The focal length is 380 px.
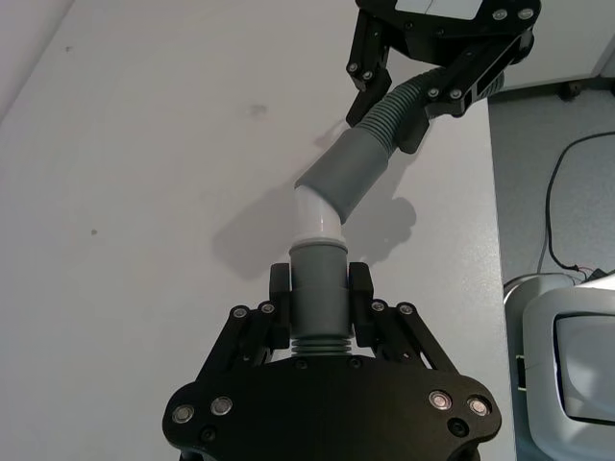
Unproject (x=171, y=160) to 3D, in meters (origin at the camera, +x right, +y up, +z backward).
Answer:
(-0.129, 0.068, -0.362)

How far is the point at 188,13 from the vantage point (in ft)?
1.549

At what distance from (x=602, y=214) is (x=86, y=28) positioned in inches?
49.39

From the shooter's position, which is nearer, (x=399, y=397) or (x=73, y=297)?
(x=399, y=397)

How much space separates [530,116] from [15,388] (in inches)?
55.75

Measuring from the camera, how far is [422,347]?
137mm

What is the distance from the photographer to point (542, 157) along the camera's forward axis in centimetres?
114.1

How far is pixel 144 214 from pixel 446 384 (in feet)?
0.975

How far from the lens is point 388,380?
0.113 metres

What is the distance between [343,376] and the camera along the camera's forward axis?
0.377ft

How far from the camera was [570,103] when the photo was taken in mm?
1217

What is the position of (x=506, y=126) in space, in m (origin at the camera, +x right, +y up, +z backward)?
(0.647, 0.342, -1.212)

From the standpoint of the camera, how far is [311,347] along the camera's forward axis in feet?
0.498

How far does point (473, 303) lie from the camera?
26.5 centimetres

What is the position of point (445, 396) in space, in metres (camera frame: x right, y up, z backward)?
(0.040, -0.047, -0.109)

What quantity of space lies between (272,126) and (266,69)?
0.080m

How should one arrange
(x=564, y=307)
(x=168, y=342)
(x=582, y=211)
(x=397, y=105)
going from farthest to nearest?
1. (x=582, y=211)
2. (x=564, y=307)
3. (x=168, y=342)
4. (x=397, y=105)

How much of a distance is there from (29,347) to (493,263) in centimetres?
36.0

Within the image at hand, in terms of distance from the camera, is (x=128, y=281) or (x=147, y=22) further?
(x=147, y=22)

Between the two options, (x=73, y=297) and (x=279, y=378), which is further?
(x=73, y=297)

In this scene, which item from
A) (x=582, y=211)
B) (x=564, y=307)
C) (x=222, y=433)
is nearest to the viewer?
(x=222, y=433)

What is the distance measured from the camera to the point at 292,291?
16.2 centimetres

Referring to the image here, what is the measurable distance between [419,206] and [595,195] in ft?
3.474
